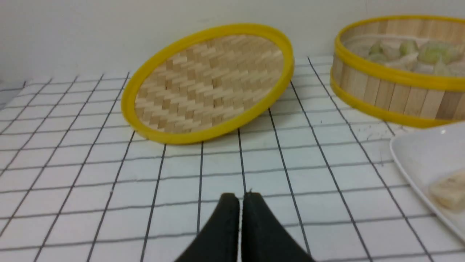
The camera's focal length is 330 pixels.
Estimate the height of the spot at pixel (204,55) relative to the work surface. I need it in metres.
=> 0.043 m
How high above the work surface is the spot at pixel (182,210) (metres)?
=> 0.000 m
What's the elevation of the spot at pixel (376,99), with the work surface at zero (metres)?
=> 0.027 m
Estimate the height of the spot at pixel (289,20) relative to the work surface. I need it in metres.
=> 0.073 m
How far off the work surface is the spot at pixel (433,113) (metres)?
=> 0.023 m
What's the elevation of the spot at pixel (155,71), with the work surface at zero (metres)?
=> 0.028 m
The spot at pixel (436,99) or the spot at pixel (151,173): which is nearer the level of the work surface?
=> the spot at pixel (151,173)
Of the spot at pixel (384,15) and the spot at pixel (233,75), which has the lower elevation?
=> the spot at pixel (233,75)
